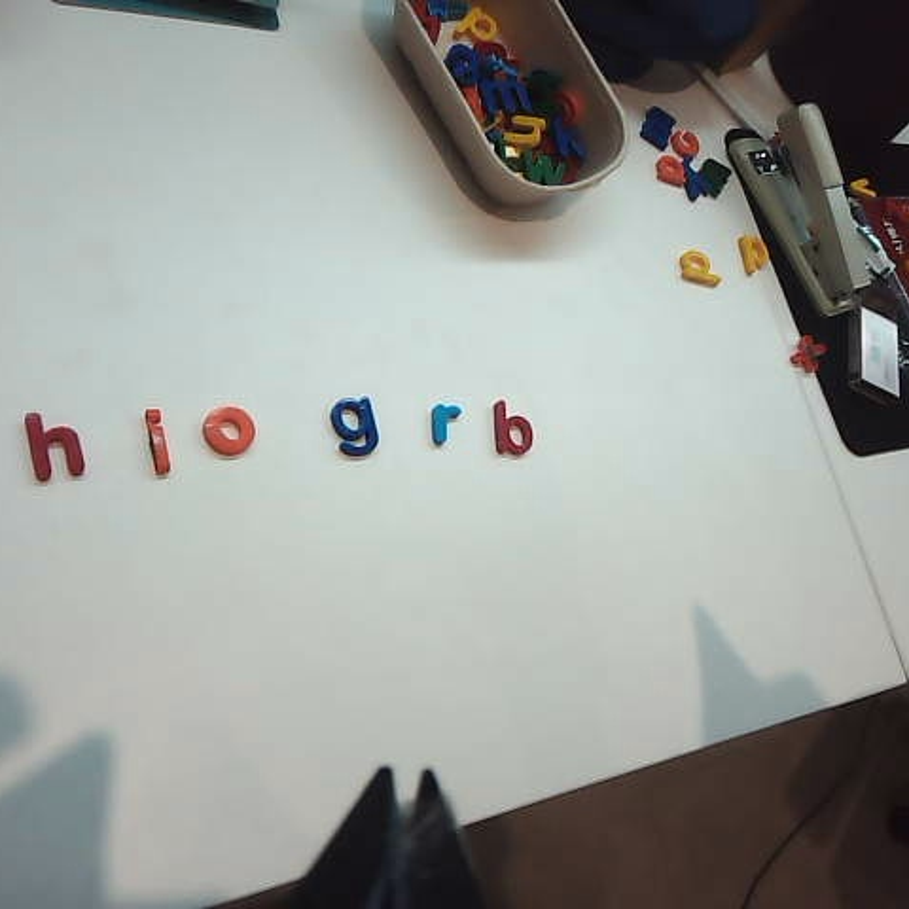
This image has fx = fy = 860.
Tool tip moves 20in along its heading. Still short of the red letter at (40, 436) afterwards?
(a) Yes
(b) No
(b) No

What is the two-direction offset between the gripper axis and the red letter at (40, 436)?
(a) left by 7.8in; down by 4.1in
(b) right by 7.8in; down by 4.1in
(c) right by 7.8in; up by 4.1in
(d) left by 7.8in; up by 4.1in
(a) left by 7.8in; down by 4.1in

